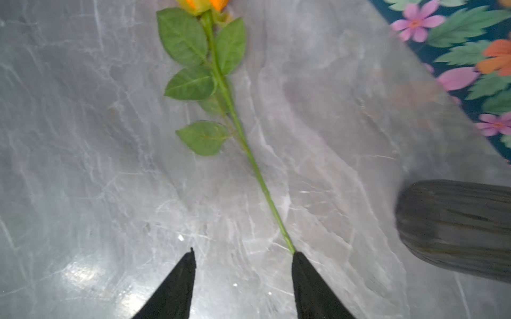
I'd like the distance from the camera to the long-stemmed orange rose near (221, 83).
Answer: roughly 7.4 inches
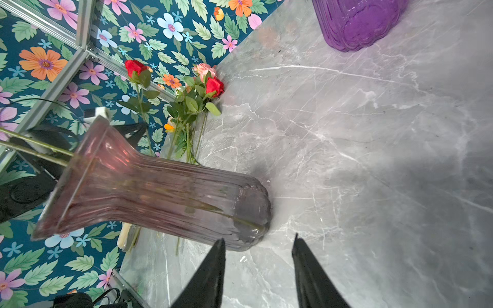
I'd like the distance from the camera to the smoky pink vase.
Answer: roughly 6.7 inches
